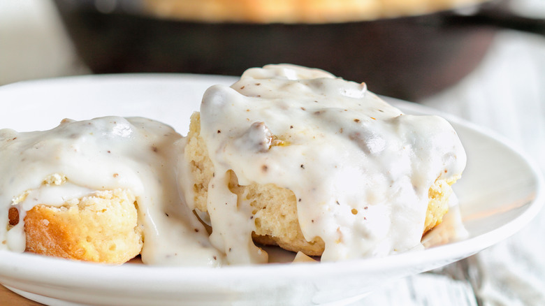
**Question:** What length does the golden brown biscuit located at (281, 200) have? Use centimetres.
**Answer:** 7.0 cm.

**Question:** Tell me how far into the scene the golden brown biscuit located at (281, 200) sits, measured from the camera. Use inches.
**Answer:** 9.8 in.

